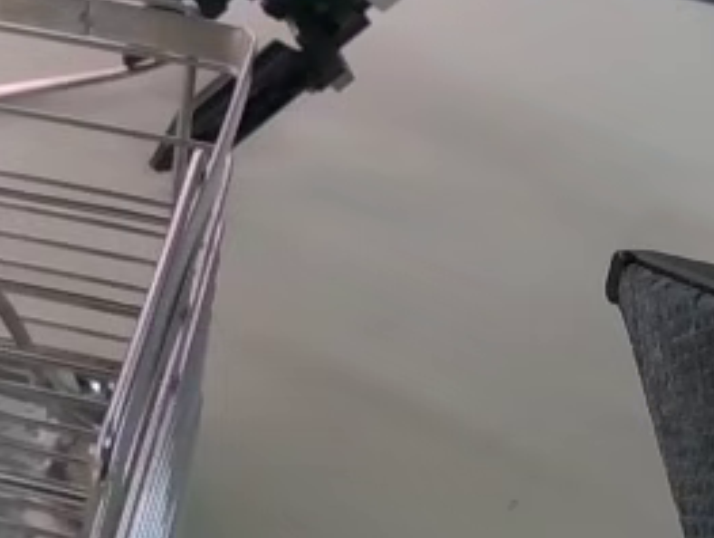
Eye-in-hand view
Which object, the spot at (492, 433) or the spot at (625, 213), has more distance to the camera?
the spot at (625, 213)

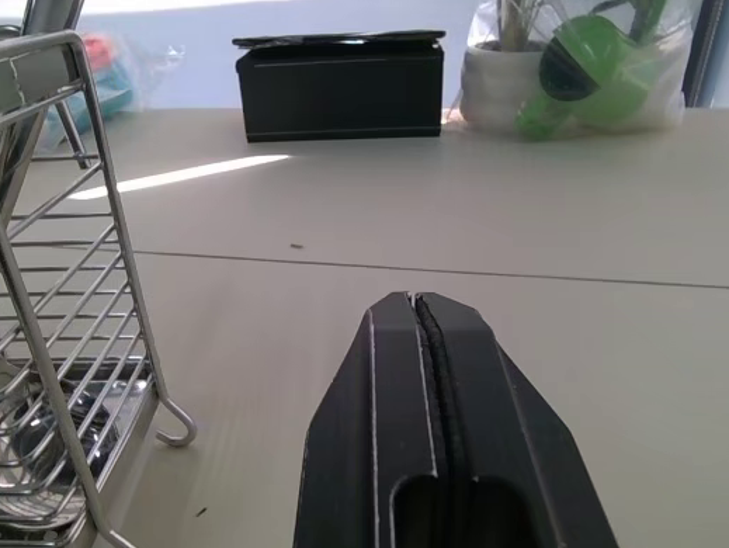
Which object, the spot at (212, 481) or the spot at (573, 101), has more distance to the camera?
the spot at (573, 101)

